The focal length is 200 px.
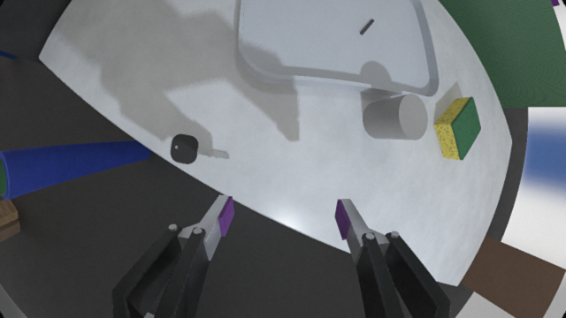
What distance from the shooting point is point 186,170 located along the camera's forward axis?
7.09 inches

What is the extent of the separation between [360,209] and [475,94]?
0.37 m

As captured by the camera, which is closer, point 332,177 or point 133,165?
point 332,177

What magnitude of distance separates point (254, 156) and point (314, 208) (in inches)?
3.35

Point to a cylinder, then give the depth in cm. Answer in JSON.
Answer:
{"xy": [396, 118], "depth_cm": 15.6}

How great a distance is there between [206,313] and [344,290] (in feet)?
2.89

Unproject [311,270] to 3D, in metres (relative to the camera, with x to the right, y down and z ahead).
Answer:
(0.160, 0.623, 0.986)

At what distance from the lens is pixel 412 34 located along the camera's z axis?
214 millimetres

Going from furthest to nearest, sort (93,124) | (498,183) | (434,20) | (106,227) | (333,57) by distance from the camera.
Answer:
1. (106,227)
2. (93,124)
3. (498,183)
4. (434,20)
5. (333,57)

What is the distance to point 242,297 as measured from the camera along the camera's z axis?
0.93m

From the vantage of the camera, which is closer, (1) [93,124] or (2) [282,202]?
(2) [282,202]

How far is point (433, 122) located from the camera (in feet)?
0.78

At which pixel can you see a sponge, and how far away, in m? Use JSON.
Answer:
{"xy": [458, 128], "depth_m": 0.202}

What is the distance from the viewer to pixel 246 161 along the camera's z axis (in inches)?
7.53

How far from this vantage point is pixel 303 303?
100.8cm

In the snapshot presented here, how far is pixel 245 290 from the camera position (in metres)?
0.92

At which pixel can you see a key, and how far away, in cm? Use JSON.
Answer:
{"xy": [190, 149], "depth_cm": 17.6}

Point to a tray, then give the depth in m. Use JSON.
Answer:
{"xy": [340, 45], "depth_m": 0.195}

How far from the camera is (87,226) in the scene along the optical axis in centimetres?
70.4

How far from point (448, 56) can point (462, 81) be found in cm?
6.0

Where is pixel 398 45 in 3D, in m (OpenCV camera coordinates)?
(0.158, -0.155, 0.210)
